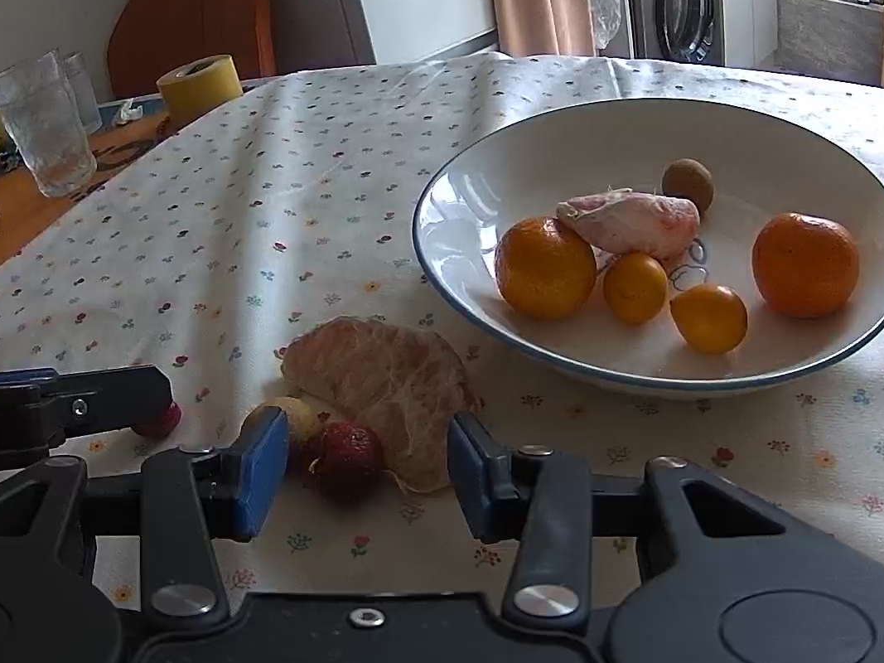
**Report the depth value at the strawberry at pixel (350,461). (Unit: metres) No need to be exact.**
0.18 m

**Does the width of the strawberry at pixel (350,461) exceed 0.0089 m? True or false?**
True

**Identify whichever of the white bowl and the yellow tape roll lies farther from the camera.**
The yellow tape roll

